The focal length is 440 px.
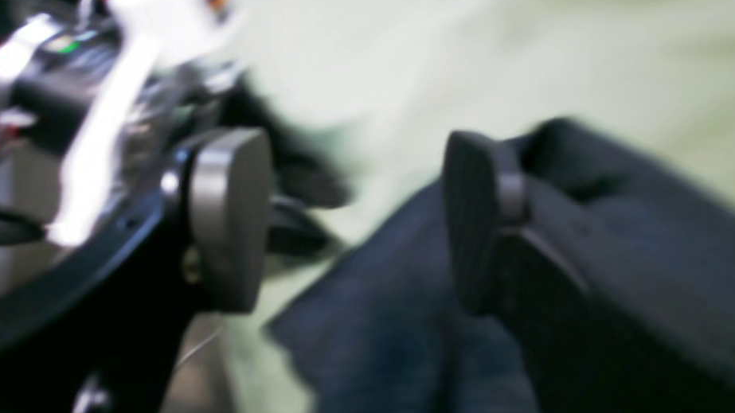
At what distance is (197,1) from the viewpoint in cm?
15.7

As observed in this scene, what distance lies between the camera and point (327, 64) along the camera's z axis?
29.7cm

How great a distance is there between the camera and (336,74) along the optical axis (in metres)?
0.291

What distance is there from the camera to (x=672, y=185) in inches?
7.94

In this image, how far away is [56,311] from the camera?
5.7 cm

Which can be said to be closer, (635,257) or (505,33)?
(635,257)

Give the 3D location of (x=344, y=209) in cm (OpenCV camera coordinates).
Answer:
(-1.4, 0.2, 25.5)

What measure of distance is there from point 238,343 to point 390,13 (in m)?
0.232

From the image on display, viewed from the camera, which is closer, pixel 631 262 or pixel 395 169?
pixel 631 262

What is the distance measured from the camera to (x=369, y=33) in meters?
0.293

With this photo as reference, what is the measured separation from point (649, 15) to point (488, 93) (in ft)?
0.303

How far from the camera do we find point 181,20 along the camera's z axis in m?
0.160

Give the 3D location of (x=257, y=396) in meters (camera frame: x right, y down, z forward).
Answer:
(-0.059, 0.101, 0.235)

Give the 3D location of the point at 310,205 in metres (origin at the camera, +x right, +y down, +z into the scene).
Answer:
(-0.033, -0.001, 0.255)

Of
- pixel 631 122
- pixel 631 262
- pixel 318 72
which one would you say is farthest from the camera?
pixel 318 72

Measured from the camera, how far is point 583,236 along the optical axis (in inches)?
2.92

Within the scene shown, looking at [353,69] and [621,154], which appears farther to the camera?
[353,69]

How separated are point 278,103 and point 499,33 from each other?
151mm

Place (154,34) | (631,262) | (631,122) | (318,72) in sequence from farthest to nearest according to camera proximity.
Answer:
(318,72) > (631,122) > (154,34) > (631,262)

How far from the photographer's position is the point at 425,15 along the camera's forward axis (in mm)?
283

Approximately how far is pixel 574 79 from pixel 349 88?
13.2 cm
